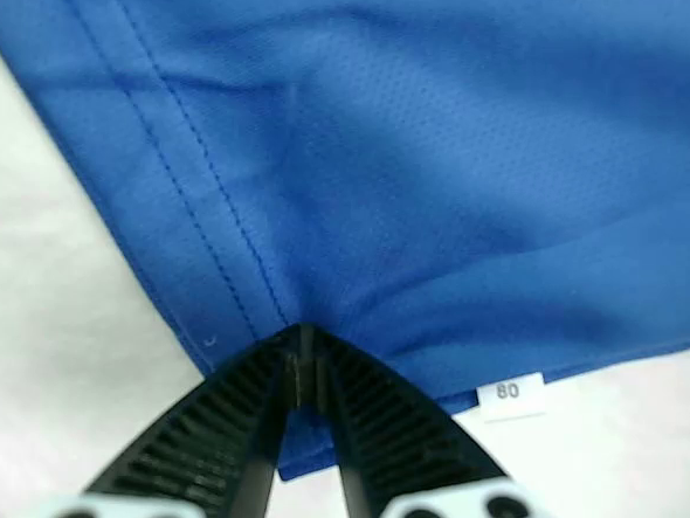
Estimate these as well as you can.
Euclidean the spot at (172, 121)–the small white label at (511, 392): 10.1 centimeters
Euclidean the spot at (474, 41)–the spot at (98, 39): 7.4 centimeters
depth offset the small white label at (511, 392) relative to the spot at (172, 121): 2.1 centimeters
camera depth of the spot at (474, 41): 10.9 centimeters
